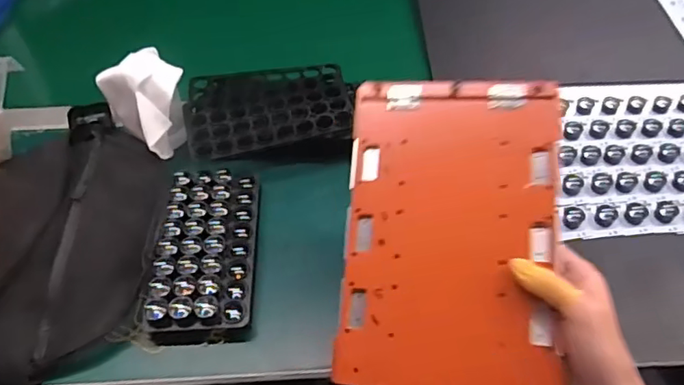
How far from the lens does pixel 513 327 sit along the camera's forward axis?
1.305 feet

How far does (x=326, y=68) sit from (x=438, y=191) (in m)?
0.33

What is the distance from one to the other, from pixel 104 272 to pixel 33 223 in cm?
11.3

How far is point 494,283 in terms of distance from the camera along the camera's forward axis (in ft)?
1.33

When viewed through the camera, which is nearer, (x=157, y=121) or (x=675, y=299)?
(x=675, y=299)

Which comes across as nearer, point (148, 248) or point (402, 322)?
point (402, 322)

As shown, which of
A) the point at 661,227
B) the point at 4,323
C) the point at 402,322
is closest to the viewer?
the point at 402,322

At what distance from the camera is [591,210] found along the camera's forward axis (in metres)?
0.61

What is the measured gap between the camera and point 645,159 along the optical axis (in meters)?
0.66

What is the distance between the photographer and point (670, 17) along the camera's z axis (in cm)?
83.7

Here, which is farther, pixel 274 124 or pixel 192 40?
pixel 192 40

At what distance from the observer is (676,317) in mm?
527

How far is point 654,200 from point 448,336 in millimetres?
359

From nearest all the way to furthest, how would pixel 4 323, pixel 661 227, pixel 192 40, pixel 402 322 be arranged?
1. pixel 402 322
2. pixel 4 323
3. pixel 661 227
4. pixel 192 40

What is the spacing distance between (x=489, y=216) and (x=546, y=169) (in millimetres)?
58

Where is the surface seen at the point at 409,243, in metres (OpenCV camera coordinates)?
(0.054, 0.040, 0.432)

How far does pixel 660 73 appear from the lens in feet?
2.73

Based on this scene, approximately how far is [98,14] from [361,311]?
0.90 meters

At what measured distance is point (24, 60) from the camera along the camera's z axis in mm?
1113

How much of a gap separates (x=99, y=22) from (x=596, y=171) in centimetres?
92.4

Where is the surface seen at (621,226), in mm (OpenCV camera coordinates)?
(308, 38, 598)

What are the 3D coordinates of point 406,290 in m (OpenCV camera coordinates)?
(0.050, 0.076, 0.423)

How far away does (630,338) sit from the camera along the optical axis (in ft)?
1.79
